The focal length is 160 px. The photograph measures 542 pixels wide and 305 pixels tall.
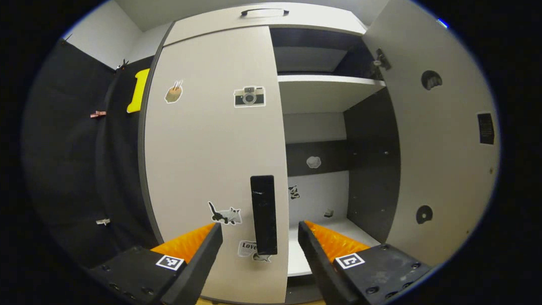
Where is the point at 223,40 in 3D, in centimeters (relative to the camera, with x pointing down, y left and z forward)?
(-25.5, 9.0, 23.9)

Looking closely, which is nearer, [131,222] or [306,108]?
[306,108]

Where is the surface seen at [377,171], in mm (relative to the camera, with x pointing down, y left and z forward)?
(55, -278, 348)

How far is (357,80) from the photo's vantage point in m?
0.273

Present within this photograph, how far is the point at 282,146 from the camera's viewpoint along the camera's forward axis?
0.235 meters

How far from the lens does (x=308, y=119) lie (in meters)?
0.539

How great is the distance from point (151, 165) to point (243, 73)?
0.246 meters

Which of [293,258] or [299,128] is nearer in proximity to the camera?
[293,258]

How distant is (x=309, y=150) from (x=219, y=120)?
37.2 cm

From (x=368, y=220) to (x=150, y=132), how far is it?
1.967 feet

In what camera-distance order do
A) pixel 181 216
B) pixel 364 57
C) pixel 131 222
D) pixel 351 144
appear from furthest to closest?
pixel 131 222, pixel 351 144, pixel 364 57, pixel 181 216

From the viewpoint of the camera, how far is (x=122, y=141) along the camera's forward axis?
57.4 centimetres

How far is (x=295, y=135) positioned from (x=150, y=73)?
1.558 feet

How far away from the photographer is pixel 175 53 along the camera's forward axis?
23.7cm

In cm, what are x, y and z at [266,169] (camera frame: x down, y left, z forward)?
(2.9, 0.6, 23.5)

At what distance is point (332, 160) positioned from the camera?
53.8 centimetres

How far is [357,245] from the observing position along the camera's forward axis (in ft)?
0.281

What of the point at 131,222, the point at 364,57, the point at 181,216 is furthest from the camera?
the point at 131,222

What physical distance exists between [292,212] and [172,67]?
607 mm

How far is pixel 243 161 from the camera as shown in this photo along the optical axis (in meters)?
0.234

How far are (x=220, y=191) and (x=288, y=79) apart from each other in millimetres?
256

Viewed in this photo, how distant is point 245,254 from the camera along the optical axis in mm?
234

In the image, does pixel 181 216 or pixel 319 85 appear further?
pixel 319 85
